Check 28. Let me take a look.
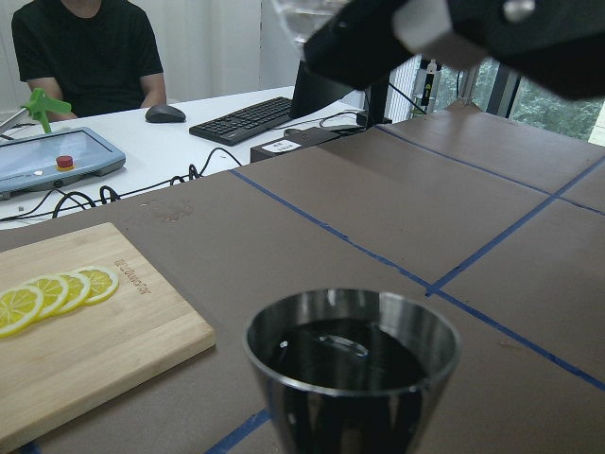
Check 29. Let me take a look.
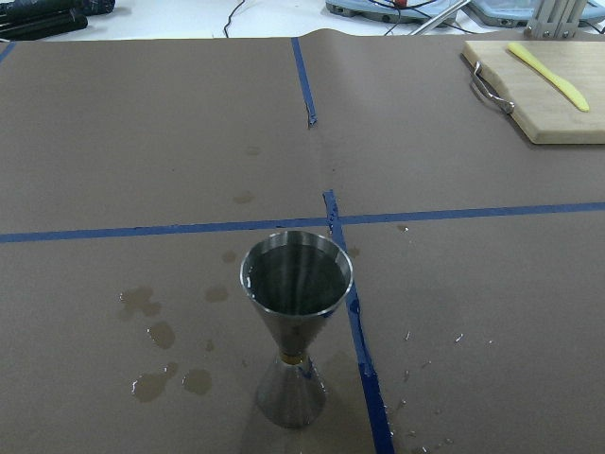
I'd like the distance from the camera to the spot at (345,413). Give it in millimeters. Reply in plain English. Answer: Around 259 mm.
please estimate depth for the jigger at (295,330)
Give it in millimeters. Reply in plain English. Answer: Estimated at 183 mm.
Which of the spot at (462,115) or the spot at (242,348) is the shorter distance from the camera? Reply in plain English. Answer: That would be the spot at (242,348).
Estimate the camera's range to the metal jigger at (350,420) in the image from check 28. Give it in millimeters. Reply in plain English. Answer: The depth is 86 mm.
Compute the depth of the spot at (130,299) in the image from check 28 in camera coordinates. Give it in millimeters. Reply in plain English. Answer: The camera is 424 mm from the spot at (130,299) in the image from check 28.
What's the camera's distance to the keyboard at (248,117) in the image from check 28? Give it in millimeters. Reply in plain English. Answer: Close to 1250 mm.
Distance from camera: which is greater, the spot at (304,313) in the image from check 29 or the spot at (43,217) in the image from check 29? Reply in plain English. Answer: The spot at (43,217) in the image from check 29 is more distant.
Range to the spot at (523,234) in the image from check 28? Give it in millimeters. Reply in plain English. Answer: 635 mm, roughly.
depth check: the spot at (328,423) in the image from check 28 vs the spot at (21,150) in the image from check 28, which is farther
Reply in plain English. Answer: The spot at (21,150) in the image from check 28 is further away.
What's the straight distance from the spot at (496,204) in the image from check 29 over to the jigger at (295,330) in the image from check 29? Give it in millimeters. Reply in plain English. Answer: Roughly 286 mm in a straight line.
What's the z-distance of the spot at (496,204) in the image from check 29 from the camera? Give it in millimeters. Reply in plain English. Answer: 397 mm or so.
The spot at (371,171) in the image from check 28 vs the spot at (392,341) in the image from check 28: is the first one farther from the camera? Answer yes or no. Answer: yes
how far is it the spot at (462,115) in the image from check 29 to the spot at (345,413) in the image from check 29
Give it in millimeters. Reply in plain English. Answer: roughly 379 mm
